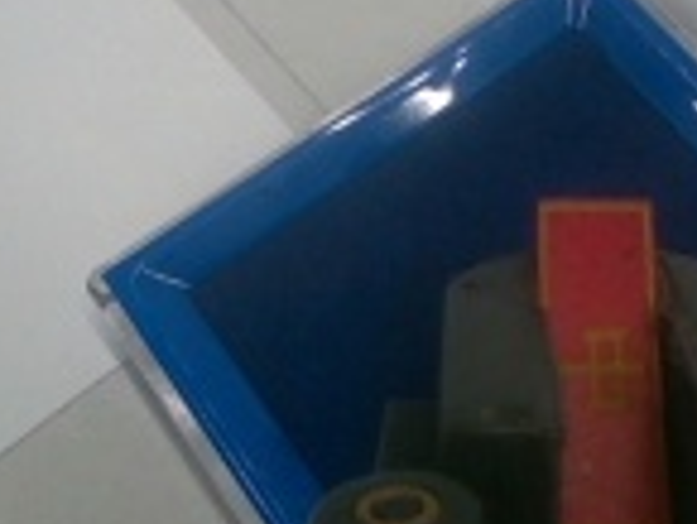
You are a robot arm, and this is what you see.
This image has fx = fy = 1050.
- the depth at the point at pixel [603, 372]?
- ~9.1 cm
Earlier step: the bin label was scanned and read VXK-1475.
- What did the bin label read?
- VXK-1475
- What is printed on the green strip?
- The strip is red, with a yellowish line marking
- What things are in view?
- Blue tray, red strip, dark grey parts, white sheet-like surface
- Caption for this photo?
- Blue tray holding dark parts and a red strip
